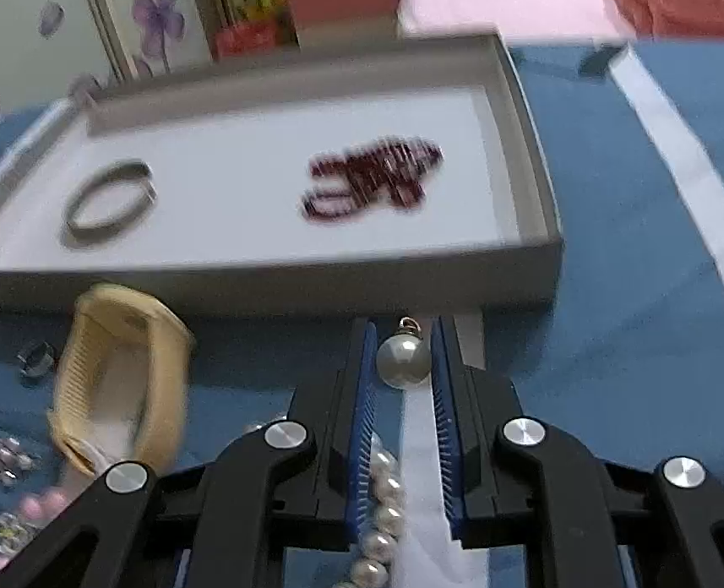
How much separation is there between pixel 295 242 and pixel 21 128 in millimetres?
402

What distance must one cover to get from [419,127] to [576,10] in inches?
45.56

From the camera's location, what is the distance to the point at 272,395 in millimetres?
191

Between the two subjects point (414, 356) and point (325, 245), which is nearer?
point (414, 356)

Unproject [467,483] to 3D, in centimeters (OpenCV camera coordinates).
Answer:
(1.5, 2.9, 7.3)

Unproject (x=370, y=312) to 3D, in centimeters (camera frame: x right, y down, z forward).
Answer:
(0.3, 0.7, 20.2)

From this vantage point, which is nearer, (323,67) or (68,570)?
(68,570)

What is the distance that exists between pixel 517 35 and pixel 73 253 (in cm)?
111.3

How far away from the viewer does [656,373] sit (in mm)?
163

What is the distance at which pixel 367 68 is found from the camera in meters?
0.328

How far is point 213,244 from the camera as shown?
0.255 metres

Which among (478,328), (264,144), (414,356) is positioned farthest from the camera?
(264,144)

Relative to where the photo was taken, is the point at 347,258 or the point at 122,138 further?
the point at 122,138

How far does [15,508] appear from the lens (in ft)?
0.551

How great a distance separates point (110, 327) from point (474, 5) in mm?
1342

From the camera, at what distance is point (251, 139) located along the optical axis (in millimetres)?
319

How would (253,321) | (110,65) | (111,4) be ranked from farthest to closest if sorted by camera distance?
(110,65), (111,4), (253,321)

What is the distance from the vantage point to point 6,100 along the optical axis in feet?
3.396

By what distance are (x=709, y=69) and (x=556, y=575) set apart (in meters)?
0.385

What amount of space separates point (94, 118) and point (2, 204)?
121 mm

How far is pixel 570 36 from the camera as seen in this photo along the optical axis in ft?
3.359

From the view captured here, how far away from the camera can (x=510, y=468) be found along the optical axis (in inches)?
2.96

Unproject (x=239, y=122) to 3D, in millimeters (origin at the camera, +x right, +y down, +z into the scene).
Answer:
(-86, -114, 337)
